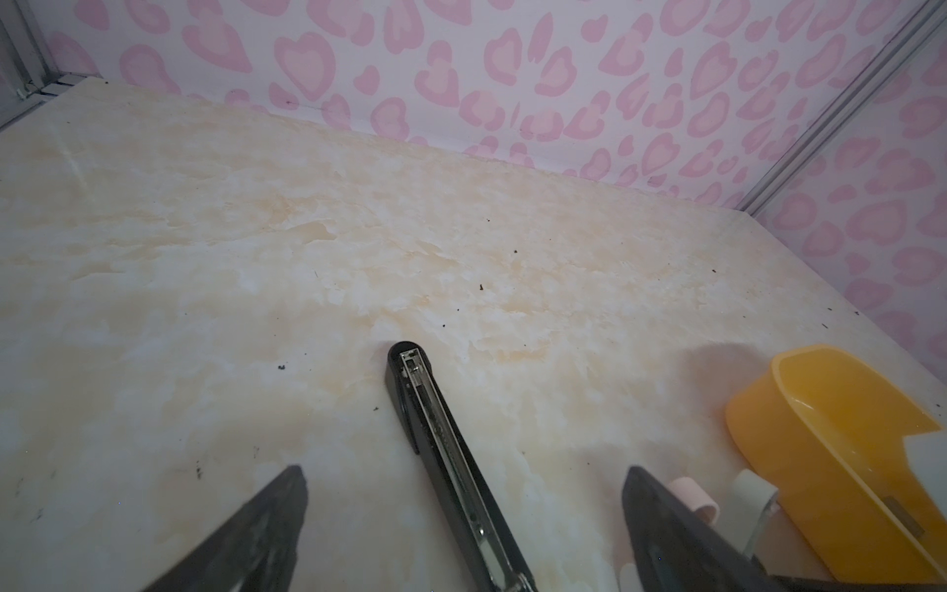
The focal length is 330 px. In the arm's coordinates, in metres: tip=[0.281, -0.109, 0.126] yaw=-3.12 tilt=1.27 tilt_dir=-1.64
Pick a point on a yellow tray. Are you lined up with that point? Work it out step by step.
Yellow tray: at (823, 455)
Where the gripper would land if lowered straight down: (395, 567)
Gap right in the picture ~ 0.275 m
Gap up in the picture ~ 0.056 m
Picture right, in the arm's axes = (cos(yaw), sin(yaw)) = (cos(-3.12), sin(-3.12)) = (-1.000, -0.022)
Picture up, in the arm's axes = (-sin(yaw), cos(yaw)) = (0.022, -1.000)
Move = gap right * picture right + gap up * picture up = 0.275 * (-1.000, -0.022) + 0.056 * (0.022, -1.000) = (-0.274, -0.062) m
New position = tip + move = (0.281, -0.109) + (-0.274, -0.062) = (0.007, -0.171) m
Length of the move = sqrt((-0.274)**2 + (-0.062)**2) = 0.281 m
Lined up (within 0.02 m)? 0.281 >= 0.02, so no
